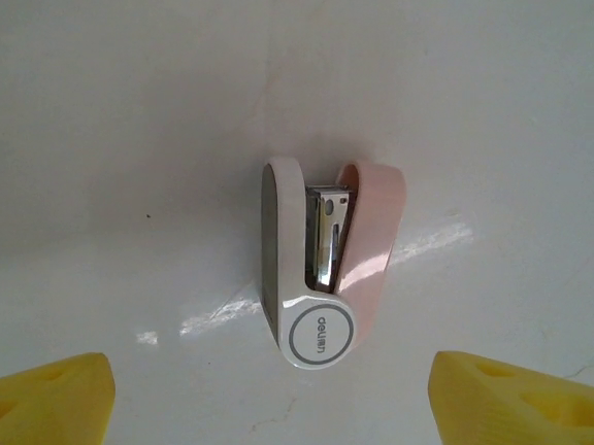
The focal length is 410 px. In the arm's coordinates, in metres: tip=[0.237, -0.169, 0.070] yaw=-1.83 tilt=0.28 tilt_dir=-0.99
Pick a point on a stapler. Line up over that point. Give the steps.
Stapler: at (321, 273)
Where the gripper would land: (241, 284)
Gap right in the image: about 0.022 m
Gap up in the image: about 0.011 m
Image right, in the arm's axes = (cos(yaw), sin(yaw)) = (cos(-1.83), sin(-1.83)) = (-0.256, -0.967)
Image up, in the arm's axes = (-sin(yaw), cos(yaw)) = (0.967, -0.256)
Move = gap right * image right + gap up * image up = 0.022 * (-0.256, -0.967) + 0.011 * (0.967, -0.256) = (0.005, -0.024) m
Goal = tip + move = (0.237, -0.169) + (0.005, -0.024) = (0.242, -0.193) m
Length of the move = sqrt(0.005^2 + (-0.024)^2) = 0.025 m
Lined up before the move (within 0.02 m)? 0.025 >= 0.02, so no
